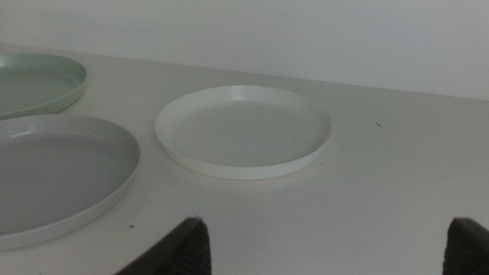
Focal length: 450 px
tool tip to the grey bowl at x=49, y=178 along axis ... 10.0 in
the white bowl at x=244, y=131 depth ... 19.5 in
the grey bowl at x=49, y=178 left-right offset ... left by 9.2 in
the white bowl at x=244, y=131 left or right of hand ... left
